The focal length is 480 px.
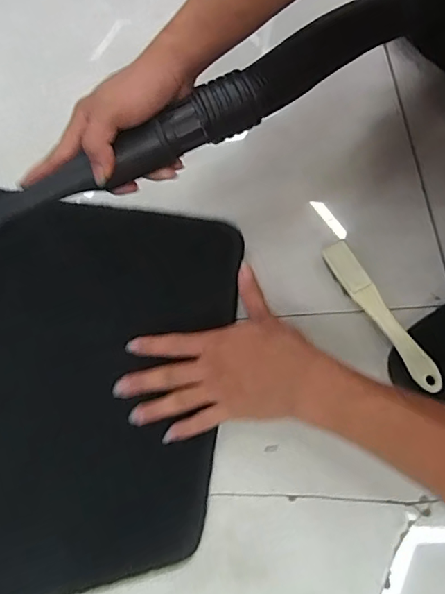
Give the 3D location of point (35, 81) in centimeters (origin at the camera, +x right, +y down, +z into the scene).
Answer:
(-24.4, -28.2, 57.5)

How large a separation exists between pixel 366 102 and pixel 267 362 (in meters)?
0.369

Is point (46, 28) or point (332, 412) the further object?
point (46, 28)

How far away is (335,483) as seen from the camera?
478 mm

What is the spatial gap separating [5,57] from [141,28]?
18.7 centimetres

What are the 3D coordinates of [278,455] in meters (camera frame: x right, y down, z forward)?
(0.051, 0.146, 0.480)

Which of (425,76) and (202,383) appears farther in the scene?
(425,76)

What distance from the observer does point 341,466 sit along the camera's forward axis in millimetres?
481

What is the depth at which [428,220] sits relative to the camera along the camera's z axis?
55.0 cm

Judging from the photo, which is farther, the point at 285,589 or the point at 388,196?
the point at 388,196

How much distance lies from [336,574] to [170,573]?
14.6 cm

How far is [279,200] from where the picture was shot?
542 mm

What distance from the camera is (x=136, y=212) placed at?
1.711 feet

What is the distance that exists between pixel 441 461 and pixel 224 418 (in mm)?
176

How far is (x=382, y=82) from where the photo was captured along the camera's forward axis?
596 mm

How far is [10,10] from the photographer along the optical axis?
23.19 inches

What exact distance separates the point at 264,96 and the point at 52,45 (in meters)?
0.362

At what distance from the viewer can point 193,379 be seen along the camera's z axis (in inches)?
17.99

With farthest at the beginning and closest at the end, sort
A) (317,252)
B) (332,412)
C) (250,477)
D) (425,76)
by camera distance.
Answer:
(425,76) → (317,252) → (250,477) → (332,412)

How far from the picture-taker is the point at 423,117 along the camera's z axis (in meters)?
0.591

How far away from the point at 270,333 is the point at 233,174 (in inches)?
8.42

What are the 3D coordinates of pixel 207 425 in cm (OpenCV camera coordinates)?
(-1.6, 11.5, 45.5)

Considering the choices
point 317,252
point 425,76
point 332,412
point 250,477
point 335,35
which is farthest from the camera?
point 425,76
